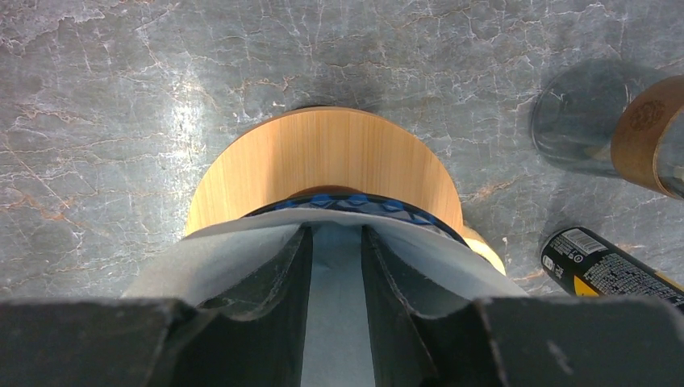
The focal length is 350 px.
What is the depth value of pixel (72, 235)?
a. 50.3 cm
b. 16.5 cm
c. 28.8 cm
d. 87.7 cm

c. 28.8 cm

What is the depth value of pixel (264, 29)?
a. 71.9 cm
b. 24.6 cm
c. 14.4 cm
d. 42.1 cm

b. 24.6 cm

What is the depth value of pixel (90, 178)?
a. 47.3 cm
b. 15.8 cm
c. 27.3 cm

c. 27.3 cm

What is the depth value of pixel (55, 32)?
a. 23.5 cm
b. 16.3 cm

a. 23.5 cm

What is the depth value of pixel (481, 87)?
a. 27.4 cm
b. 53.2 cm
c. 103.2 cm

a. 27.4 cm

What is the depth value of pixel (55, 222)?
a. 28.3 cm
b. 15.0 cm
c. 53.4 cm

a. 28.3 cm

